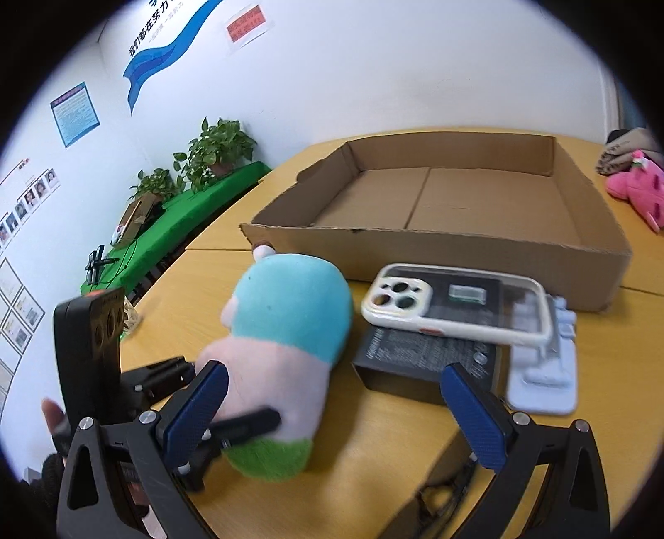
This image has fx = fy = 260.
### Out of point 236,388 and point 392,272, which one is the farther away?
point 392,272

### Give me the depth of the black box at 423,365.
approximately 0.144 meters

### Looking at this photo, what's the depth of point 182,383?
approximately 0.163 meters

